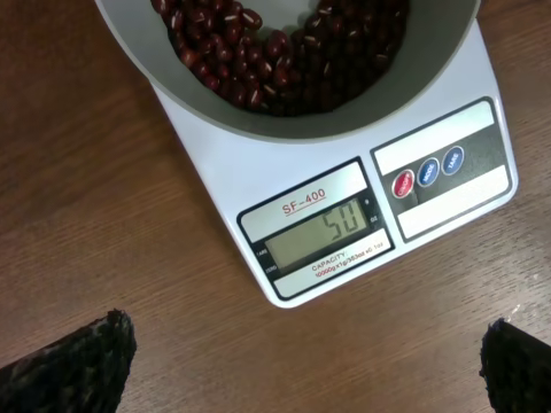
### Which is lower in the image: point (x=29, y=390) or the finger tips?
point (x=29, y=390)

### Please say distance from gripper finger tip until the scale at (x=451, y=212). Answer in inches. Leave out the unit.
5.3

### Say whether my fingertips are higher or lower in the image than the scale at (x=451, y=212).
lower

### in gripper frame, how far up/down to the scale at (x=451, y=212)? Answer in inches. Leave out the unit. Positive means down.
0.8

